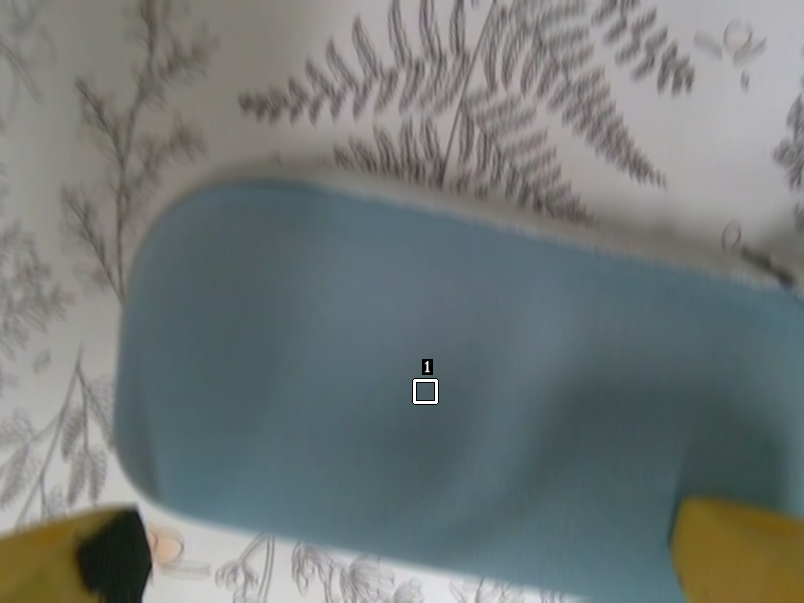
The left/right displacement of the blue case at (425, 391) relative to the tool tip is 4 millimeters right.
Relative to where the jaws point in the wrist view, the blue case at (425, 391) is 8 millimeters up.
